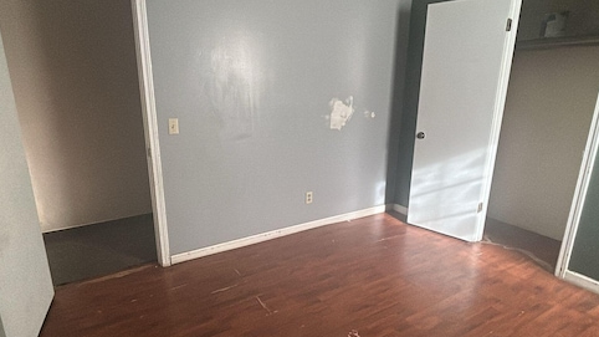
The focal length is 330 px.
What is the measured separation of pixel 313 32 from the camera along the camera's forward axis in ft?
8.97

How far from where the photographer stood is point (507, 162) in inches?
133

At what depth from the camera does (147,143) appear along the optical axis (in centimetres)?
218

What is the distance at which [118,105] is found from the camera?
3101mm

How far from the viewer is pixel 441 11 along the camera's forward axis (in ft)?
9.20

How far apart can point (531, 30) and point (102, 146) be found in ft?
13.5

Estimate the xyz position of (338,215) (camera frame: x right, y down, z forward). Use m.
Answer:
(0.38, 0.48, 3.34)

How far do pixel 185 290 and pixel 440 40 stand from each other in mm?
2812

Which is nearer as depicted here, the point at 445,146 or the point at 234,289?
the point at 234,289

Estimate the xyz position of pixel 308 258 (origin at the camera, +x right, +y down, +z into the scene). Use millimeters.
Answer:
(66, 722, 2642)

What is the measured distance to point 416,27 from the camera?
126 inches

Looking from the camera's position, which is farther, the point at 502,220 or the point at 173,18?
the point at 502,220

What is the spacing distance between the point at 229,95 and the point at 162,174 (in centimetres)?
76

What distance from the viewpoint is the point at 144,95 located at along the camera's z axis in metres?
2.09

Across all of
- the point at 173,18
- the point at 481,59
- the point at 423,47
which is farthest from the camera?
the point at 423,47

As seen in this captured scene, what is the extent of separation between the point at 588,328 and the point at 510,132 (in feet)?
6.23

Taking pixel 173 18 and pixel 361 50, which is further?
pixel 361 50

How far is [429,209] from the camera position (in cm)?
320

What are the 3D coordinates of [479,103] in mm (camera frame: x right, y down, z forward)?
(1422, -516, 2721)

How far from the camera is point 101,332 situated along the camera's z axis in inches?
68.9

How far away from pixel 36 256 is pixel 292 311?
151 cm

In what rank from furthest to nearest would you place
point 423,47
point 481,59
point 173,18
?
1. point 423,47
2. point 481,59
3. point 173,18

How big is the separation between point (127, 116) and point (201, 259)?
1.68 meters
